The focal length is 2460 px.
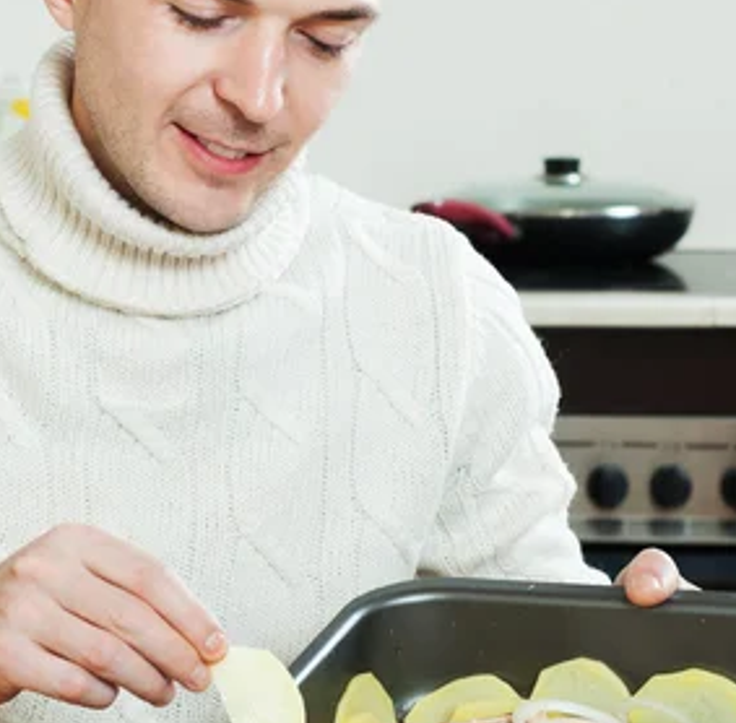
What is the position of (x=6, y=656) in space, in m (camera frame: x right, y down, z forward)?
(-0.19, 0.16, 1.29)

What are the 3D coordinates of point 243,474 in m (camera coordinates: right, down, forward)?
(-0.09, 0.08, 1.80)

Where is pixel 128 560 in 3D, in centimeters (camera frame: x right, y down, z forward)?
(-12, 10, 126)

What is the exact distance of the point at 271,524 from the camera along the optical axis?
1.80 meters

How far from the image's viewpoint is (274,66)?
1.59 meters

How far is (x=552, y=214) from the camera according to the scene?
3070 millimetres

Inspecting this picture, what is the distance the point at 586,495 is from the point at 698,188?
0.71 m

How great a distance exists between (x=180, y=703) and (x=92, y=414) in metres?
0.22

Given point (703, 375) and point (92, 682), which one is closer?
point (92, 682)

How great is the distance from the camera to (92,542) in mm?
1272

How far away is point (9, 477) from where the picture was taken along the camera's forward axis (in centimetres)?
175

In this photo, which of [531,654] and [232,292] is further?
[232,292]

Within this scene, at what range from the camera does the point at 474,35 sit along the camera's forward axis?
344 cm

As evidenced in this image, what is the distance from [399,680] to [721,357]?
1.49m

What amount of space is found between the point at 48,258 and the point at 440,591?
0.45 m

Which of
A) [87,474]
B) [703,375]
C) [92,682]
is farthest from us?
[703,375]

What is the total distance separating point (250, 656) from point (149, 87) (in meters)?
0.50

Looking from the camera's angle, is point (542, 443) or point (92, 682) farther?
point (542, 443)

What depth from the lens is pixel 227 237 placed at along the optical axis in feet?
5.76

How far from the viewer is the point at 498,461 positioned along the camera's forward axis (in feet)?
6.26

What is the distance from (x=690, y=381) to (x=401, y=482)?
1.10 meters

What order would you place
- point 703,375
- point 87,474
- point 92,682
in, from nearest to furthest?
point 92,682 → point 87,474 → point 703,375

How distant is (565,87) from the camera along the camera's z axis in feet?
11.3
